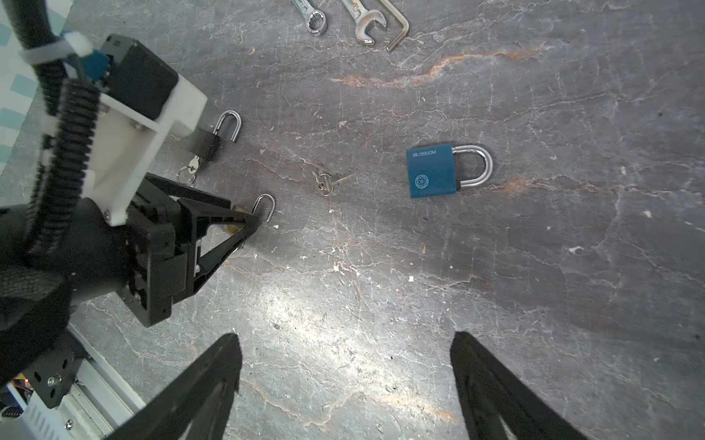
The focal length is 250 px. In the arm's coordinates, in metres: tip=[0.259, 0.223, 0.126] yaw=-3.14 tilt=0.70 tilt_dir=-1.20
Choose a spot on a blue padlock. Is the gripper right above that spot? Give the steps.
Blue padlock: at (429, 161)
Going straight down, the gripper lands at: (384, 300)
Offset right in the picture: about 0.040 m
Offset up in the picture: about 0.103 m
Picture right, in the arm's axes = (cos(yaw), sin(yaw)) = (cos(-3.14), sin(-3.14)) = (-1.000, -0.002)
Picture up, in the arm's axes = (-sin(yaw), cos(yaw)) = (0.002, -1.000)
Move = offset right * picture right + offset up * picture up = 0.040 * (-1.000, -0.002) + 0.103 * (0.002, -1.000) = (-0.040, -0.103) m
Target = tip + move = (0.259, 0.223) + (-0.040, -0.103) = (0.219, 0.120) m
Length of the move = sqrt((-0.040)^2 + (-0.103)^2) = 0.110 m
Lined up (within 0.02 m)? 0.110 >= 0.02, so no
